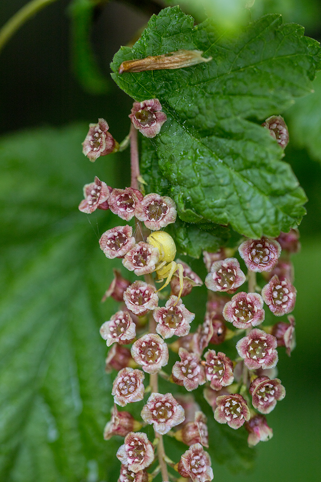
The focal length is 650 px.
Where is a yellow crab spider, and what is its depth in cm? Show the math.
Pixel: (165, 258)
Edges: (157, 231), (176, 302)
Span in pixels = √((176 − 157)² + (302 − 231)²) = 73 px
Actual span ≈ 1.2 cm
Distance = focal length × actual span / span in pixels = 650 × 1.2 / 73 = 10.7 cm
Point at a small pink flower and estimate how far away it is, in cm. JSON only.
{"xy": [173, 318], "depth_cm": 10.4}
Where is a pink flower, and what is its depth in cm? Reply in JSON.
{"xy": [188, 370], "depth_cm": 10.5}
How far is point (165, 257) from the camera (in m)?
0.105
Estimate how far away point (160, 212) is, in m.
0.106
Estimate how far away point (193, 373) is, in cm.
10.5
